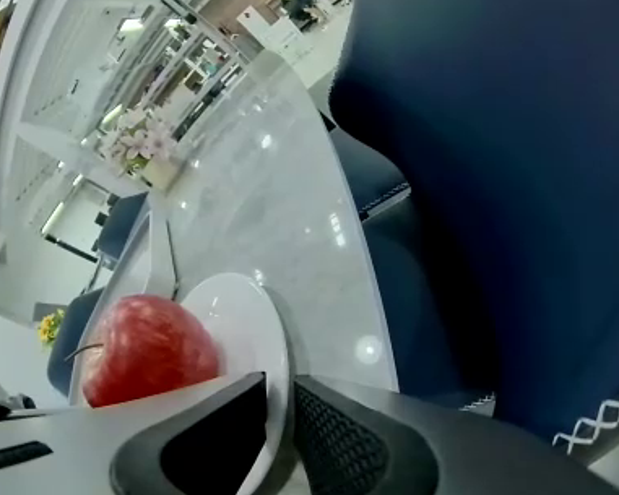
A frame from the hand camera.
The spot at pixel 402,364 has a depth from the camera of 0.317 m.
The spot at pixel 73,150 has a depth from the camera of 1.966 m.
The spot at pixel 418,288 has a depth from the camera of 0.361 m.
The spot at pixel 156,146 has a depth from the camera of 0.446 m.
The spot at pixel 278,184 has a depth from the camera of 0.202 m.
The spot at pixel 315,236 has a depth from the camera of 0.148 m.
